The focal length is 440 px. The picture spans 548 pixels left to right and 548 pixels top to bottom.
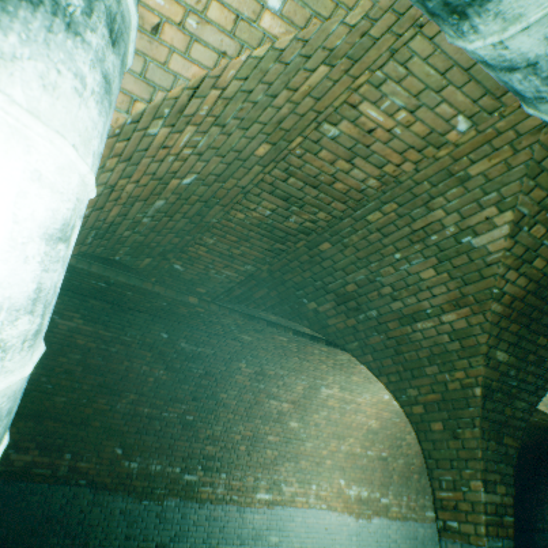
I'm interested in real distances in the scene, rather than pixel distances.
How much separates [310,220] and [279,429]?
562 centimetres

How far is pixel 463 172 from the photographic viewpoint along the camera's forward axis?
132 inches

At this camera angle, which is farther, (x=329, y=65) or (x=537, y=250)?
(x=537, y=250)

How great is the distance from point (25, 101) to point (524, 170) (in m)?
3.26

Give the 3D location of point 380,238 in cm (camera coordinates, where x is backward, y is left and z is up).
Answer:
(-406, -93, 29)

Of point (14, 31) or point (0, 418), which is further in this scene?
point (0, 418)

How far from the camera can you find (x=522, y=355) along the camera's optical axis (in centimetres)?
428

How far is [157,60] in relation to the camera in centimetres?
222

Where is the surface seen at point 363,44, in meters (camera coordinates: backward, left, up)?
(-2.55, -0.47, 1.22)

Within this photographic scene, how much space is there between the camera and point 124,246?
13.8 ft

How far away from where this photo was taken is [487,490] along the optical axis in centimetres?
398

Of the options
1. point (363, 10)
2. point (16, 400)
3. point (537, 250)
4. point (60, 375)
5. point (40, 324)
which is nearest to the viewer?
point (40, 324)

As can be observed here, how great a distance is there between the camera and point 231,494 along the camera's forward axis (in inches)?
301

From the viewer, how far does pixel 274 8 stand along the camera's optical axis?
2254 mm

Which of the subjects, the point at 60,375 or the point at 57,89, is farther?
the point at 60,375

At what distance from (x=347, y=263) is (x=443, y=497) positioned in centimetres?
247

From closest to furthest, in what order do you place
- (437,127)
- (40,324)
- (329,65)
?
(40,324)
(329,65)
(437,127)

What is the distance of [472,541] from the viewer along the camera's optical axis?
151 inches

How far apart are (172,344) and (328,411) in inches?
150

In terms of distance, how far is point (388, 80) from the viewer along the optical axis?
9.17 ft

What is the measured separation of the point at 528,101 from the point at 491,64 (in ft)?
0.89

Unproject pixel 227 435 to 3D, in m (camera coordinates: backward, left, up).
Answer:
(-7.83, 0.88, -3.05)

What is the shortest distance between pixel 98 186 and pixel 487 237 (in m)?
2.93
